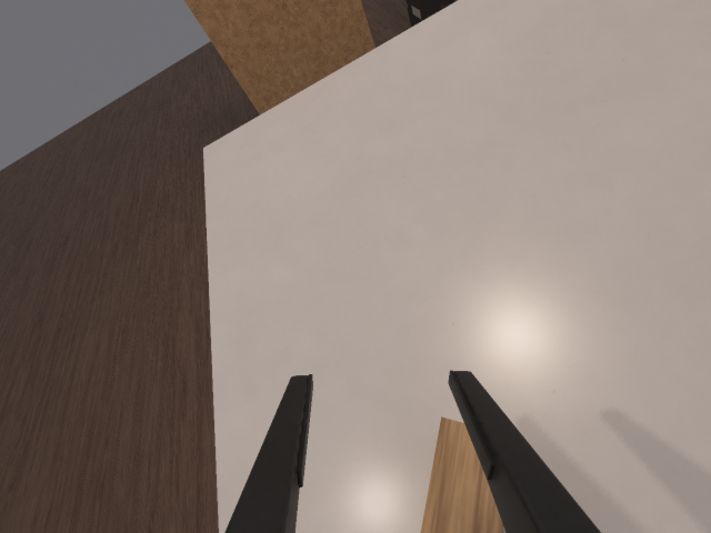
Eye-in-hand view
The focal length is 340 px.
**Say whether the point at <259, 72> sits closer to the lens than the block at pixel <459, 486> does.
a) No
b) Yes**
a

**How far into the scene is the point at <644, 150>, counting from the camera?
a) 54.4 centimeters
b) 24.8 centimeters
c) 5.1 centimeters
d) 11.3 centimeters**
b

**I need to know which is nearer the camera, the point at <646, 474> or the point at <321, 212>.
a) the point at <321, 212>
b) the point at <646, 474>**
b

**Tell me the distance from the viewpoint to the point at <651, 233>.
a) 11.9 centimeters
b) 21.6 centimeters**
b

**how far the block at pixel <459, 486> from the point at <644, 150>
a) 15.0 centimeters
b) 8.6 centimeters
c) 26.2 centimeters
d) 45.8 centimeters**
c

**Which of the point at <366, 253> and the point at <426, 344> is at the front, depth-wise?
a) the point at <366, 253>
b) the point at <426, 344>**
b

